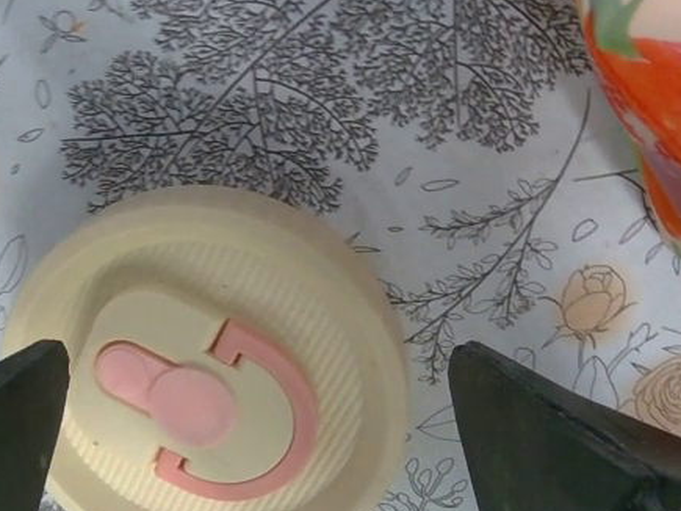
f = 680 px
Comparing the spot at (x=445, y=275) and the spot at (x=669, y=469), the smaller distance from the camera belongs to the spot at (x=669, y=469).
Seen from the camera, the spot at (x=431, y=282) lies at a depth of 189 mm.
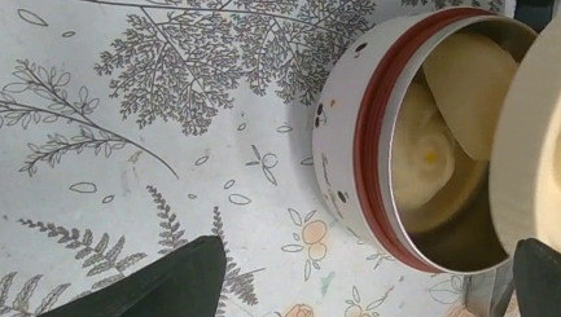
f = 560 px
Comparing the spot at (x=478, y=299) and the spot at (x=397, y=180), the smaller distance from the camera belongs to the spot at (x=397, y=180).
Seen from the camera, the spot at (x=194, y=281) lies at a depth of 130 mm.
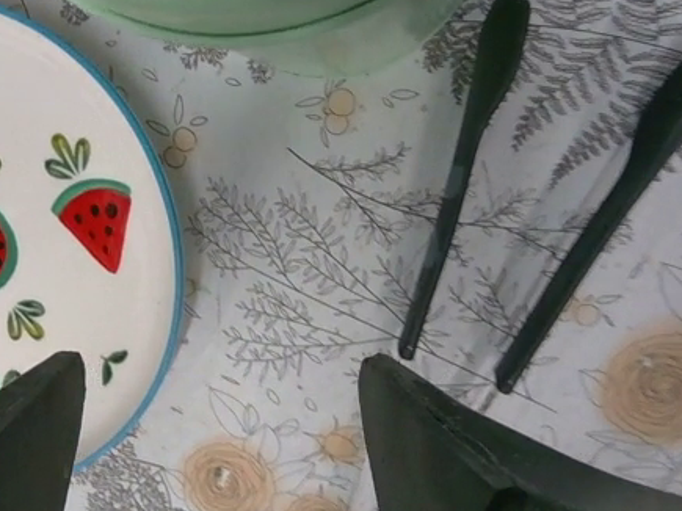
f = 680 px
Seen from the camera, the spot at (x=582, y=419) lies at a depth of 265 mm.
